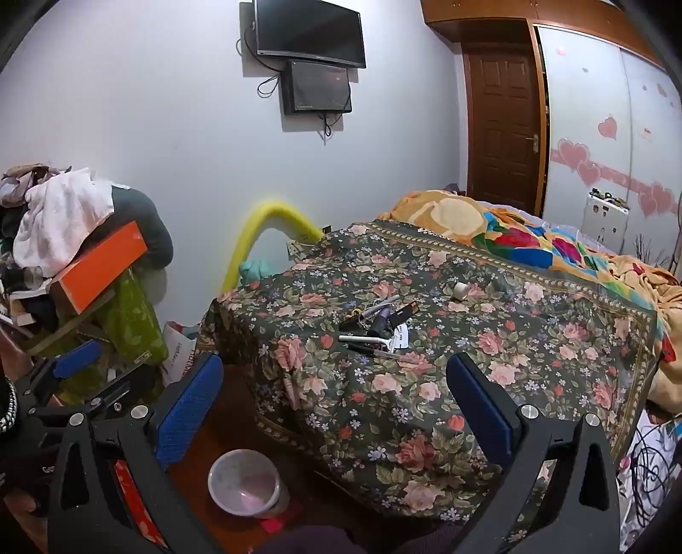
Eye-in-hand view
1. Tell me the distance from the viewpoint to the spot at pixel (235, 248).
119.8 cm.
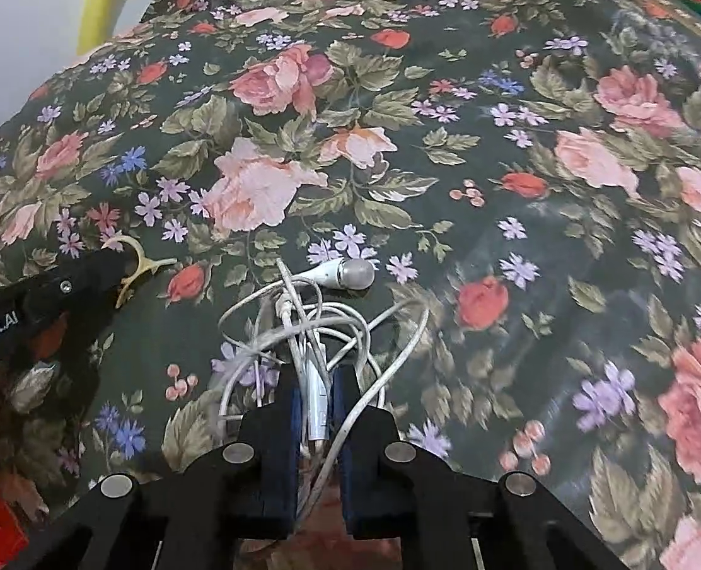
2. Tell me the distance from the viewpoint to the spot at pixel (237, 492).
6.6 cm.
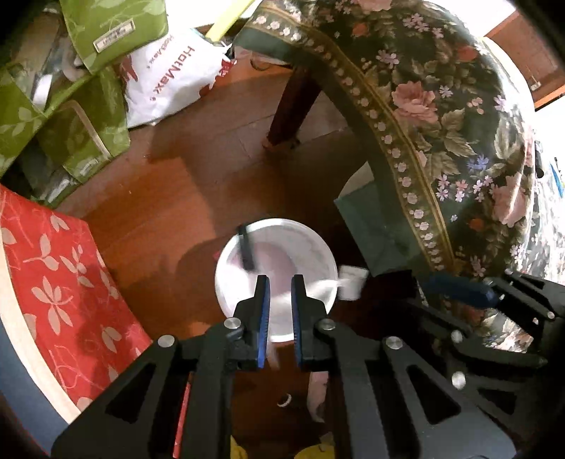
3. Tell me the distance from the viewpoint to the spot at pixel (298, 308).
8.9 cm.
